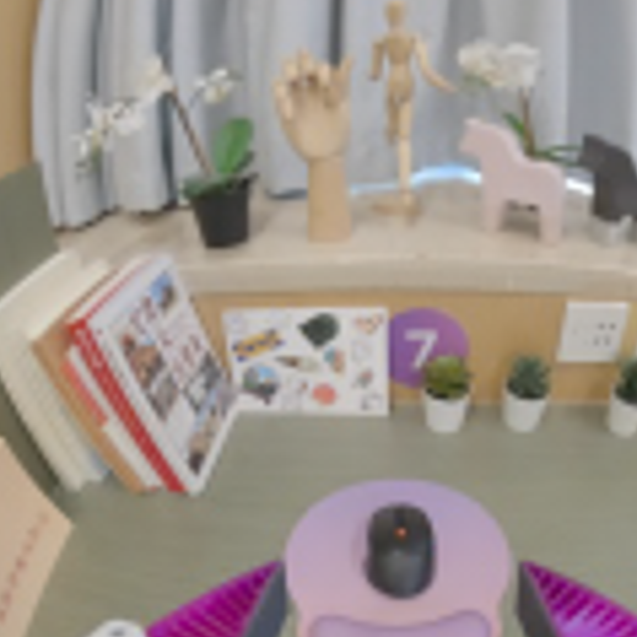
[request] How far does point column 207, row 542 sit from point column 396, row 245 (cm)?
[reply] around 41.6 cm
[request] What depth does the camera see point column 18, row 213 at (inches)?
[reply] around 20.0 in
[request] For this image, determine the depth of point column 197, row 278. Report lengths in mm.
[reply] around 598 mm
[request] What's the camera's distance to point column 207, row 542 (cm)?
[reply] around 46.8 cm
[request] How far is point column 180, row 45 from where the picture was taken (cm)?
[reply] around 72.7 cm
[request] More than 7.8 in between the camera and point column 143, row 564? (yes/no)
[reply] yes
